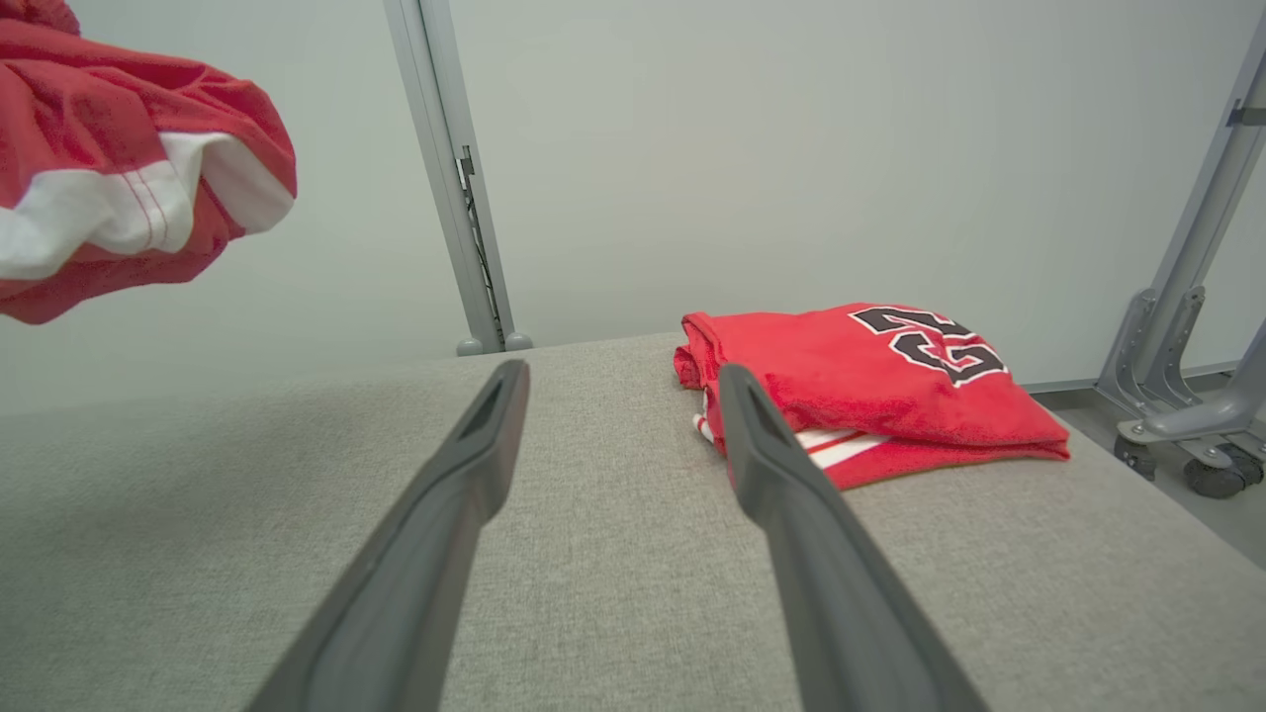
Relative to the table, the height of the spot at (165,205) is 159 millimetres.
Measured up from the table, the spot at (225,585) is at 0 millimetres.
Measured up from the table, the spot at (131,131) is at 187 millimetres.
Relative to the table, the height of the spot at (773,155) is 101 millimetres.
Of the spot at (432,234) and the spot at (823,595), the spot at (823,595) is higher.
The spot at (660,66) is 207 millimetres above the table.
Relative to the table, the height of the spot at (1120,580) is 0 millimetres.
